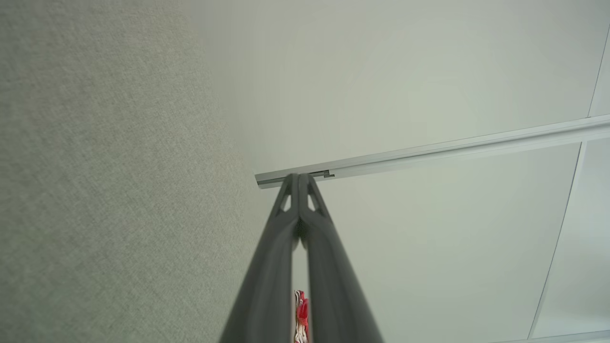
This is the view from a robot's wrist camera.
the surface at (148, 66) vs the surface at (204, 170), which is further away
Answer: the surface at (204, 170)
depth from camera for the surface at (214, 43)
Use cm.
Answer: approx. 58.0 cm
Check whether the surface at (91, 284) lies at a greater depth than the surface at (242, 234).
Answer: no
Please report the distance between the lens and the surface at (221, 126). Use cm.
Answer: approx. 32.4 cm
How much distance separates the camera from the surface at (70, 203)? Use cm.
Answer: approx. 13.1 cm
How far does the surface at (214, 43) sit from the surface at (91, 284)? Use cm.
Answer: approx. 58.8 cm
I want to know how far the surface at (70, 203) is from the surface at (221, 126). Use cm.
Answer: approx. 20.8 cm
